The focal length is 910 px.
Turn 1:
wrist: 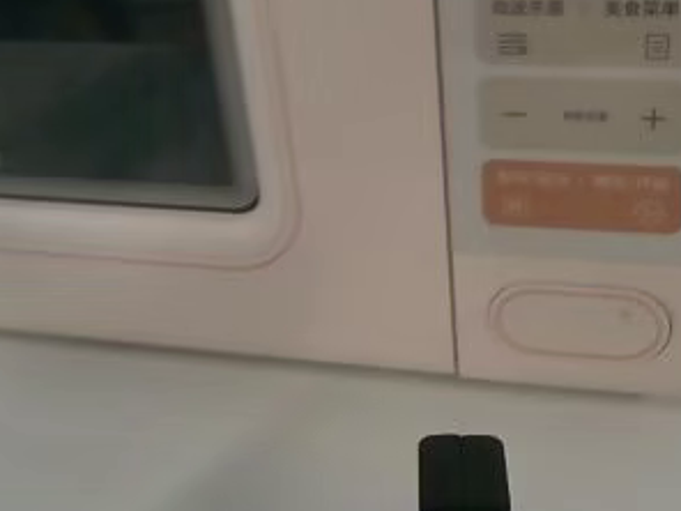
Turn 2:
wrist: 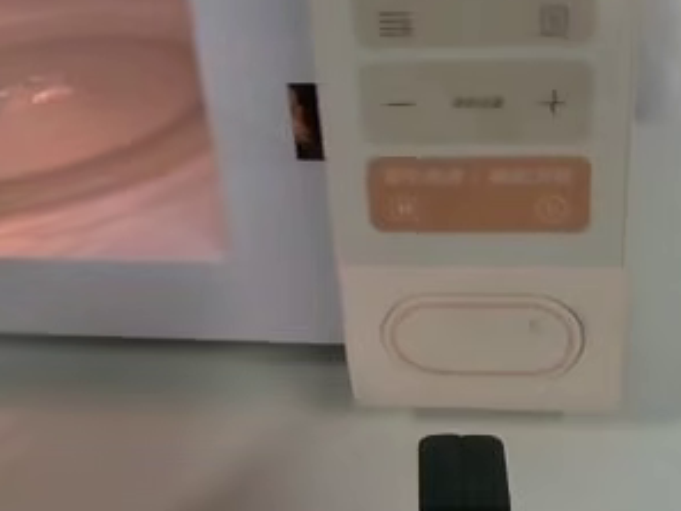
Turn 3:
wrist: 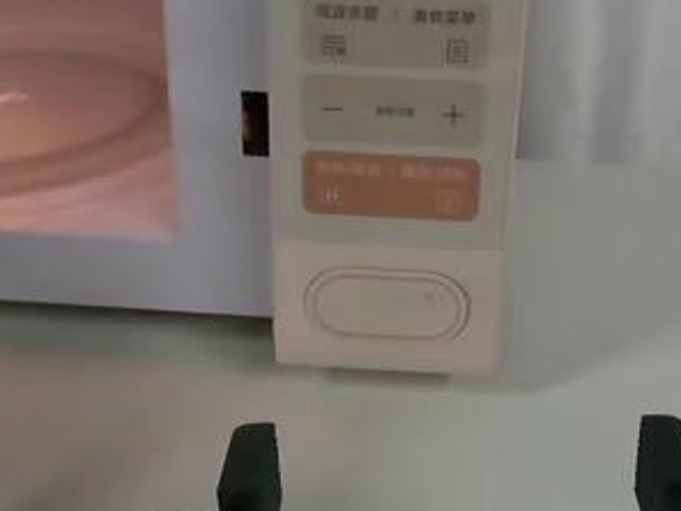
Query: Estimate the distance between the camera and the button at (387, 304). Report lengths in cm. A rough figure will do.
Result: 33 centimeters.
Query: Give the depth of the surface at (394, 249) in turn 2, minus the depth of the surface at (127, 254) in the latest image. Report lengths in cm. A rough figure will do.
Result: -7 centimeters.
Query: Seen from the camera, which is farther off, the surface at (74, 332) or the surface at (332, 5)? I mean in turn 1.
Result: The surface at (74, 332).
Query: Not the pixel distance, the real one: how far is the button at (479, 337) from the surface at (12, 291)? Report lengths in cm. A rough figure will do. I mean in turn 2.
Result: 15 centimeters.
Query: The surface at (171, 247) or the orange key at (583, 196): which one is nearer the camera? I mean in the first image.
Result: The orange key at (583, 196).
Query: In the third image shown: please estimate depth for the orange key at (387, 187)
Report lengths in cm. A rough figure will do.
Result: 30 centimeters.
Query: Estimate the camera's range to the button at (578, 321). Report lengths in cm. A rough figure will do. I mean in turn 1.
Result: 29 centimeters.
